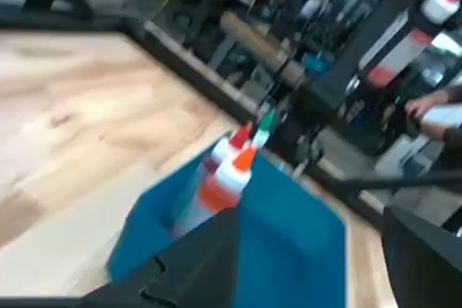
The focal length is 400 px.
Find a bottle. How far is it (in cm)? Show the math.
Location: (416, 25)
Edge pixels: (407, 11), (433, 37)
Apparent span = √((433 - 407)² + (37 - 11)²) = 37 px
Actual span ≈ 3.2 cm
Distance = focal length × actual span / apparent span = 400 × 3.2 / 37 = 34.6 cm
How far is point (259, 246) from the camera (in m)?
0.455
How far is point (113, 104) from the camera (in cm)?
50.1
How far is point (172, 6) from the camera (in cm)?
445.5
